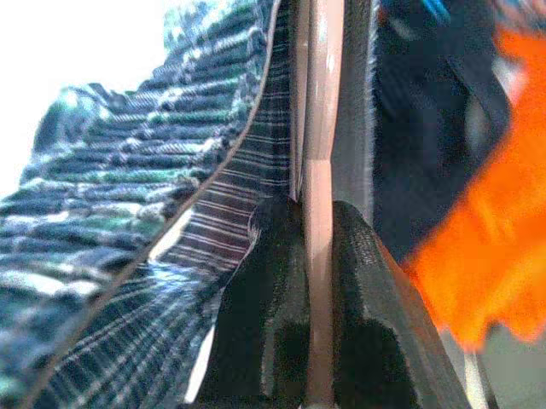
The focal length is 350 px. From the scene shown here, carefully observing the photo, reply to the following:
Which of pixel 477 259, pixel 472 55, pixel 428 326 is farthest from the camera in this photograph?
pixel 477 259

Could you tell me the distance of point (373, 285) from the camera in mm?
61

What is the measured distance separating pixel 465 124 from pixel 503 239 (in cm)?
16.0

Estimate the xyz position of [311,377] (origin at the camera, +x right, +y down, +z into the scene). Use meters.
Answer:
(0.007, 0.033, 0.063)

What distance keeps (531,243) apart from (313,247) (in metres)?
0.37

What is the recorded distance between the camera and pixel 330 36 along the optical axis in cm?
6.8

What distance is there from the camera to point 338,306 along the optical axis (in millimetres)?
65

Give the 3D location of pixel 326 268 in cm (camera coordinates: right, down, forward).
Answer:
(1.1, 1.4, 7.2)

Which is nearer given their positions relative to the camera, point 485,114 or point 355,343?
point 355,343

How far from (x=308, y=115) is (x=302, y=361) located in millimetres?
48

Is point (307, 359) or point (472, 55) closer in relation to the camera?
point (307, 359)

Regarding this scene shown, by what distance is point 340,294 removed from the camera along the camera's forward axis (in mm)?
65

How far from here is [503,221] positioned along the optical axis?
350 millimetres

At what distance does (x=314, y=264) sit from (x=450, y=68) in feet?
0.82

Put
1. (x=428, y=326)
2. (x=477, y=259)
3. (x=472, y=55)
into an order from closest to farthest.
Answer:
1. (x=428, y=326)
2. (x=472, y=55)
3. (x=477, y=259)

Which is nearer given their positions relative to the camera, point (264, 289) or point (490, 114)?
point (264, 289)

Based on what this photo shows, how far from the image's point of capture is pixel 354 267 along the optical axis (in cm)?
6.6

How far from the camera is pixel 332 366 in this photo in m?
0.06

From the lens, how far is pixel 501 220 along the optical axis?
1.150 ft

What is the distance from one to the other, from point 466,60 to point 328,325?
259 mm

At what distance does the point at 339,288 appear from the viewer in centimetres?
6.7

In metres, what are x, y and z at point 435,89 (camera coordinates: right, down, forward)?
(0.124, -0.085, 0.265)
